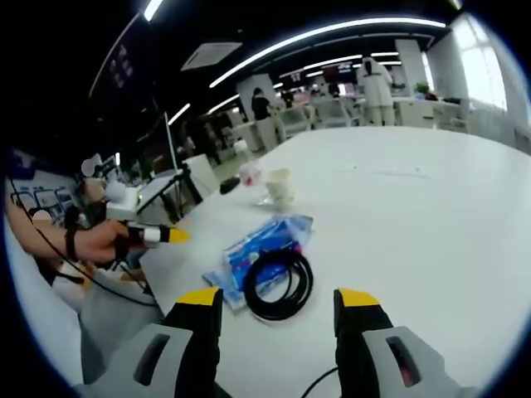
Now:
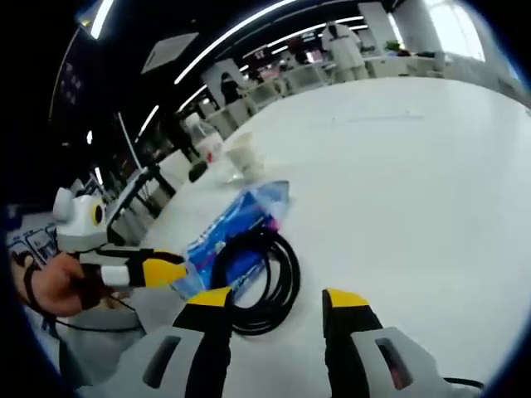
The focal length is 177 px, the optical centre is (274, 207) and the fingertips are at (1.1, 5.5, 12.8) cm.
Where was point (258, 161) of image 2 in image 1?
[290, 195]
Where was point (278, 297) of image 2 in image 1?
[295, 297]
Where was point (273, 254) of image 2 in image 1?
[295, 269]
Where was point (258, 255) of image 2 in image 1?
[283, 268]
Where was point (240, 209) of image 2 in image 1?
[274, 232]
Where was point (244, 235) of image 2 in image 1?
[275, 252]
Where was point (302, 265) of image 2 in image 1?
[315, 280]
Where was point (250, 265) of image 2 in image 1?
[276, 273]
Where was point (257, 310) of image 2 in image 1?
[278, 304]
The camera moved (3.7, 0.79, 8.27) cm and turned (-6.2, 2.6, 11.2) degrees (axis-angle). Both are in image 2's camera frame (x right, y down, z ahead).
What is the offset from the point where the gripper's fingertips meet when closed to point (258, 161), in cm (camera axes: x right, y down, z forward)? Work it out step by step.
Same point in image 1: (290, 195)
Lens distortion: small
With the camera's turn undone = (290, 195) rotated by (6.2, -2.6, -11.2) degrees = (278, 174)
Disparity in x = 278 - 258 = 20 px
Pixels from centre = 278 - 274 = 4 px
Depth = (focal length * move right - pixels from centre * move ahead) / disparity = (177 * 3.7 - 4 * 8.27) / 20 = (654.9 - 33.08) / 20 = 621.82 / 20 = 31.1 cm
Right of the camera ~ -2.8 cm
Down from the camera ~ -8.5 cm
From the fingertips = (right, down, depth) - fingertips = (-2.8, -8.5, 31.1) - (1.1, 5.5, 12.8) = (-3.9, -14.0, 18.3) cm
Between the fingers? no
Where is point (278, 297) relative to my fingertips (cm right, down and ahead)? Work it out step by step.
Same point in image 1: (295, 297)
Lens distortion: too large to triangulate
Depth ~ 14.8 cm
Right of the camera ~ 0.4 cm
Down from the camera ~ 8.2 cm
From the fingertips = (right, down, depth) - fingertips = (0.4, 8.2, 14.8) - (1.1, 5.5, 12.8) = (-0.7, 2.7, 2.0) cm
Between the fingers? no
